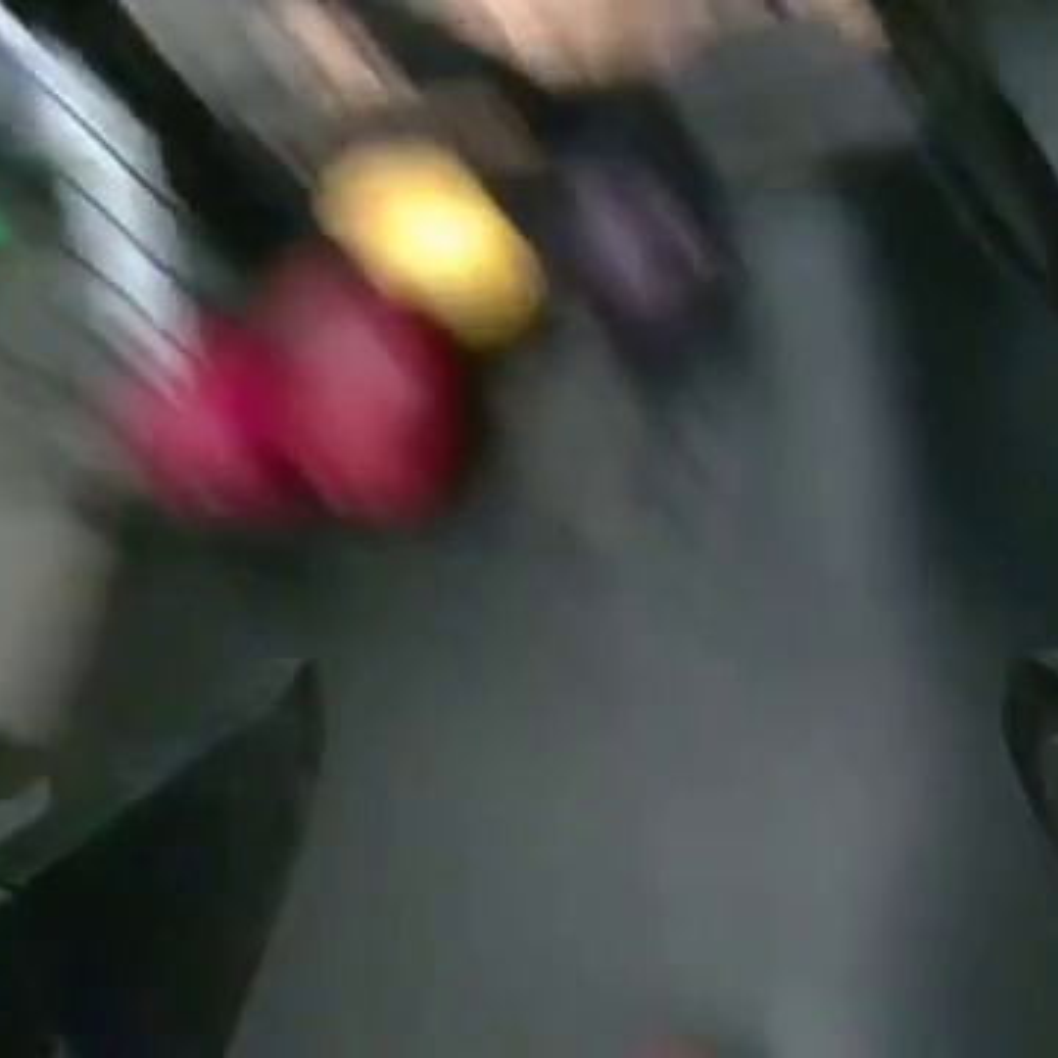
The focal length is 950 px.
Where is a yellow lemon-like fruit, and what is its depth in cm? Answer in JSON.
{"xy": [409, 216], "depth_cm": 41.1}
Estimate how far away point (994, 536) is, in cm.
34.3
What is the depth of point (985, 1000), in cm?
28.9
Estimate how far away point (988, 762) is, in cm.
31.5
